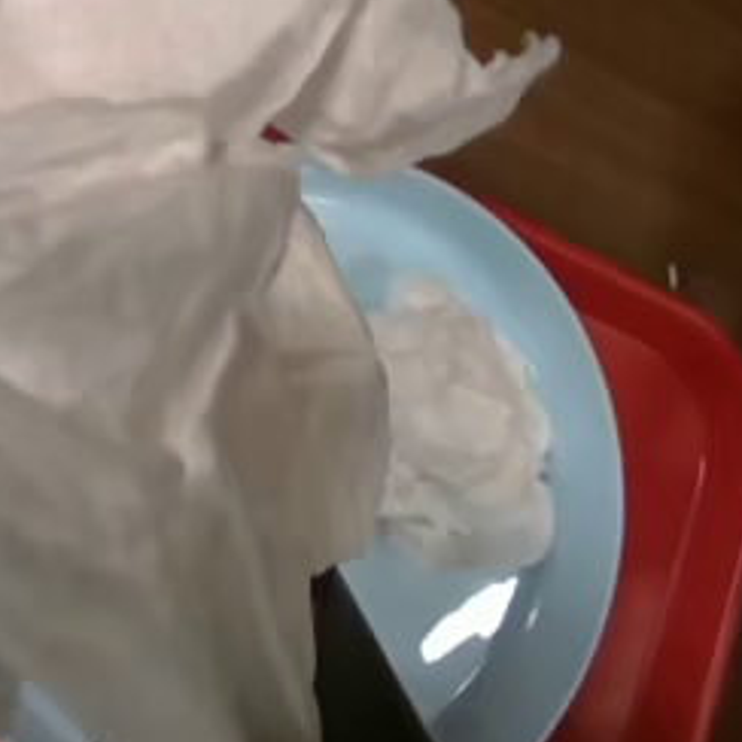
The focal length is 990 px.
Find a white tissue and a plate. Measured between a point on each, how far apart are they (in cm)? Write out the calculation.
White tissue: at (469, 503), depth ~ 26.9 cm
Plate: at (491, 634), depth ~ 28.3 cm
Gap across the image ~ 4.2 cm
Depth gap = 28.3 - 26.9 = 1.4 cm
Straight-line distance = sqrt(gap across the image**2 + depth gap**2) = sqrt(4.2**2 + 1.4**2) = 4.4 cm
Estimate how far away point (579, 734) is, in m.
0.292
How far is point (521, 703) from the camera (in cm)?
27.0
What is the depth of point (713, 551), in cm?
30.6
